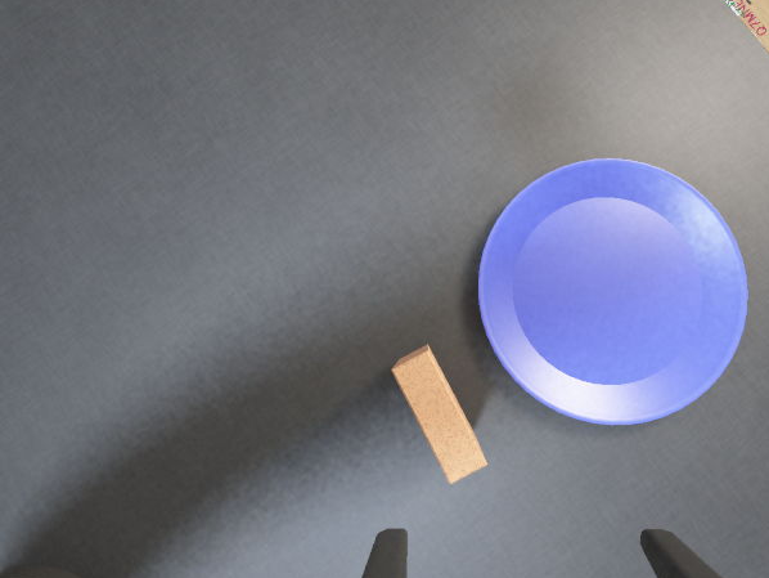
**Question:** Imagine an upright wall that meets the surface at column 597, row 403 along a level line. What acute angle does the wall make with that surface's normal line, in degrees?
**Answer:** 23

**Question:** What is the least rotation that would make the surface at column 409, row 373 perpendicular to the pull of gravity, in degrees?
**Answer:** 0

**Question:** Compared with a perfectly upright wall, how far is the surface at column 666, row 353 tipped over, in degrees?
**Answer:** 90

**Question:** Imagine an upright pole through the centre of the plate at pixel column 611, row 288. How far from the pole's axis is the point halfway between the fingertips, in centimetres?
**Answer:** 10

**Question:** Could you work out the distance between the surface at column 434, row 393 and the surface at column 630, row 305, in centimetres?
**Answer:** 14

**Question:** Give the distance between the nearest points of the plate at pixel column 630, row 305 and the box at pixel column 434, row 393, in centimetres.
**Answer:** 3

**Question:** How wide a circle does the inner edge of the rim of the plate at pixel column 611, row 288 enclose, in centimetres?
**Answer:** 14

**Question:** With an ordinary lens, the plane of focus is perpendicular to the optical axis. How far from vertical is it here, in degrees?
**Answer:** 84

